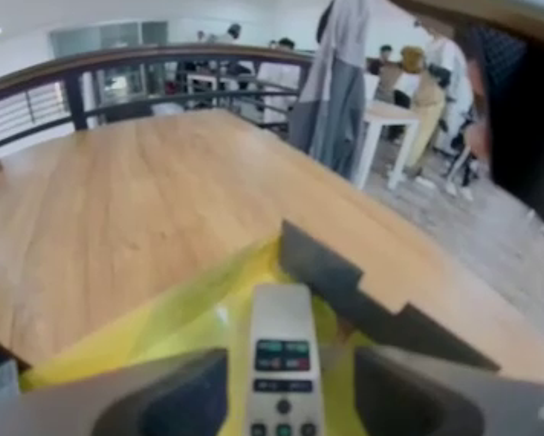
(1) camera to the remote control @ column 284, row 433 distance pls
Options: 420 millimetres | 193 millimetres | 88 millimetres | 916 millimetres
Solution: 88 millimetres
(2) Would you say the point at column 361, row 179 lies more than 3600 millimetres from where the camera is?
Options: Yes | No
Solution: No
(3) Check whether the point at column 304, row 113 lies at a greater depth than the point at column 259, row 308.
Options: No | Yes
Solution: Yes
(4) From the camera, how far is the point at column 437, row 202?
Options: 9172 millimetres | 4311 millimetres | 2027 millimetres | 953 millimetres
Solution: 2027 millimetres
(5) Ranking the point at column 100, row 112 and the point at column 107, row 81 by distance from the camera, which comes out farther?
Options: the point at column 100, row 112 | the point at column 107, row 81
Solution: the point at column 107, row 81
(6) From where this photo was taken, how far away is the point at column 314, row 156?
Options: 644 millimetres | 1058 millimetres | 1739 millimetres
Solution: 1058 millimetres
